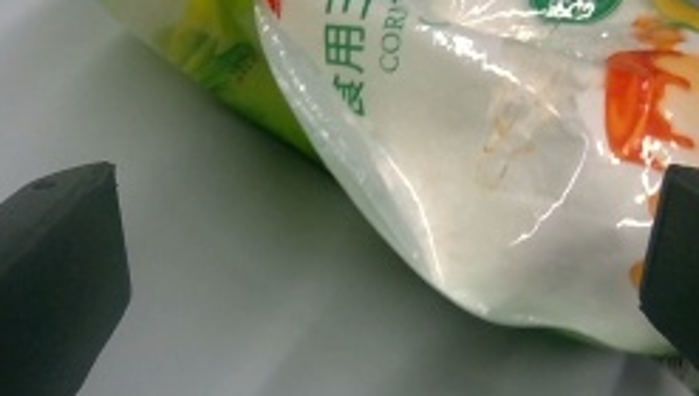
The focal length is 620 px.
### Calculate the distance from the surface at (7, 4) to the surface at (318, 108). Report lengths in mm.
Just about 133 mm.

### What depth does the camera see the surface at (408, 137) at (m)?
Its depth is about 0.123 m.

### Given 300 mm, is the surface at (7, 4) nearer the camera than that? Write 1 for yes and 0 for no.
1

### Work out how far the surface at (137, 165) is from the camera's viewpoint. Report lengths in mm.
About 164 mm from the camera.

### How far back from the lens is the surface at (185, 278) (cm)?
14.6 cm, roughly.

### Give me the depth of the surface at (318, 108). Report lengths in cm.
The camera is 12.0 cm from the surface at (318, 108).

